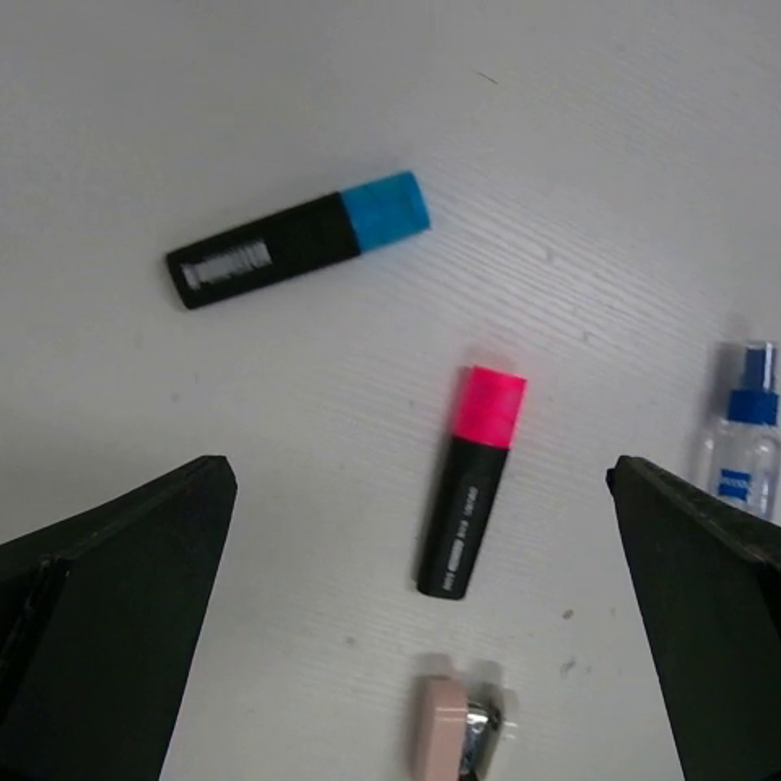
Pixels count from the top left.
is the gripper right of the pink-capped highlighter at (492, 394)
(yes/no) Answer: no
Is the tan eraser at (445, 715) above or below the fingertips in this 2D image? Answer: below
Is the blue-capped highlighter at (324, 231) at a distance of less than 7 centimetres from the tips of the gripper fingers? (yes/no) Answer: no
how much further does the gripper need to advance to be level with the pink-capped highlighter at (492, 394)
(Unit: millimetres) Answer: approx. 95 millimetres
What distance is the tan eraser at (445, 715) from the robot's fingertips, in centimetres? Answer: approx. 17.8 centimetres
